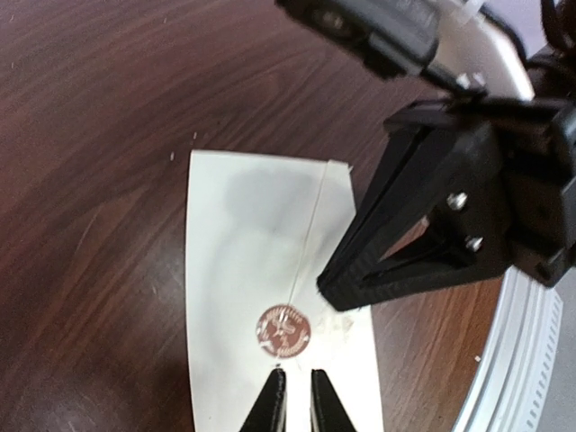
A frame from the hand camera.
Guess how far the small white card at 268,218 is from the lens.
The small white card at 268,218 sits about 18.4 cm away.
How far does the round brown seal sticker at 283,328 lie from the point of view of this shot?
The round brown seal sticker at 283,328 sits about 16.2 cm away.
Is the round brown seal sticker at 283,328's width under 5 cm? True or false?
True
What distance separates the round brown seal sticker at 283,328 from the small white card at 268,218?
6.7 cm or so.
